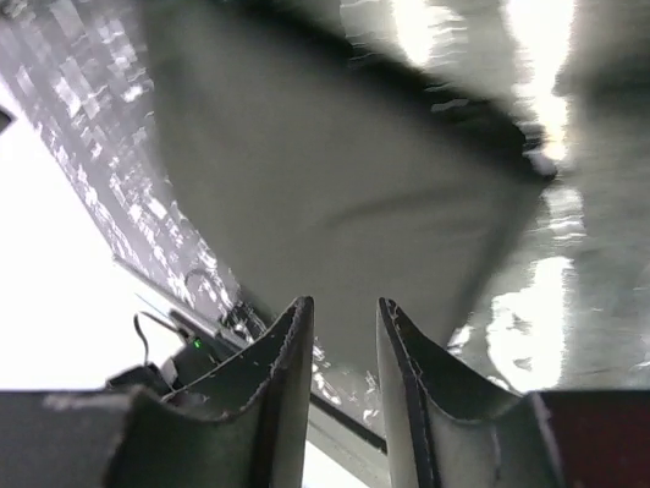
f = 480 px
Operator: Check which of the spot at pixel column 73, row 405 and the spot at pixel column 522, row 279 is farther from the camera.
Robot: The spot at pixel column 522, row 279 is farther.
Operator: Is the spot at pixel column 629, row 414 farther from the camera than the spot at pixel column 343, row 129? Write 1 for yes and 0 for no.
Robot: 0
Operator: How much is the distance from the spot at pixel column 343, row 129 to the spot at pixel column 629, row 414? Round it.
Robot: Around 8 inches, point to point.
Operator: What's the distance from my viewpoint to the spot at pixel column 414, row 239? Round it.
Robot: I'd say 9 inches.
